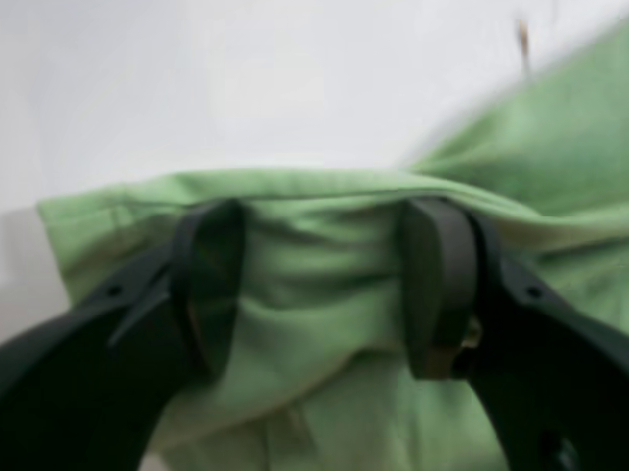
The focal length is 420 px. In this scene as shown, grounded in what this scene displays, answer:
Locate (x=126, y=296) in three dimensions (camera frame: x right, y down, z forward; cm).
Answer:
(-3.4, 1.1, 7.7)

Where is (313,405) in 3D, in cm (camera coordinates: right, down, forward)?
(0.0, 4.9, 11.7)

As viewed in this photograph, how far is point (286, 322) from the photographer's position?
112 mm

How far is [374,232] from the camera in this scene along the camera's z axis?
0.111 m

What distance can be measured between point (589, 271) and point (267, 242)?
0.310 ft

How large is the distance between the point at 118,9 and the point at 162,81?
1.9cm

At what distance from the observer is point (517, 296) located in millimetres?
74

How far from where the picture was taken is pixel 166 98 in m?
0.113

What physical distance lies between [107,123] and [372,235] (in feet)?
0.247

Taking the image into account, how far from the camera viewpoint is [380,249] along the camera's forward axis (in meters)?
0.112

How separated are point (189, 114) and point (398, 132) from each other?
0.057m

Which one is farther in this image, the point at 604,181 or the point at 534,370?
the point at 604,181

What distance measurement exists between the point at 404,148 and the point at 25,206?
0.103m

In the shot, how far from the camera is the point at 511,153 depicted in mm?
111

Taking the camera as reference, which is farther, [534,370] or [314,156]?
[314,156]

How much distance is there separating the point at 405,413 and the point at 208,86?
105 mm

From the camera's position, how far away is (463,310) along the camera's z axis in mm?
78

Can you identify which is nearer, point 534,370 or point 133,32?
point 534,370

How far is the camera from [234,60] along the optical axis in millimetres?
112

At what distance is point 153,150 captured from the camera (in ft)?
0.377

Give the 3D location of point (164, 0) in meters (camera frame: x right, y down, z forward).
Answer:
(-0.037, -0.058, 0.107)
